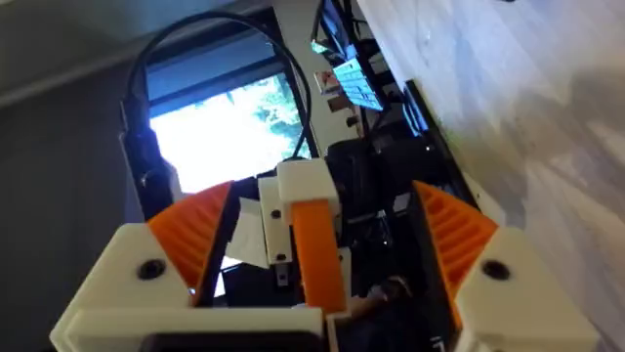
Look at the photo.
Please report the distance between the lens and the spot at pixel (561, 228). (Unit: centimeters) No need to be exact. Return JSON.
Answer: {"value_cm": 23}
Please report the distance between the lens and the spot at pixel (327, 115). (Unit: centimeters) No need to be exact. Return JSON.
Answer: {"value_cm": 275}
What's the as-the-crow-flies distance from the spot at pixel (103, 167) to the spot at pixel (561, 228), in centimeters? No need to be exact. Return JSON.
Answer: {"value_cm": 274}
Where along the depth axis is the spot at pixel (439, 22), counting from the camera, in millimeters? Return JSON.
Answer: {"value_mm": 311}
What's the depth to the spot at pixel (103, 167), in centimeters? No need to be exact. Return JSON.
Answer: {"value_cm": 244}
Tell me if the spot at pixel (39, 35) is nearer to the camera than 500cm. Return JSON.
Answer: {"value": true}
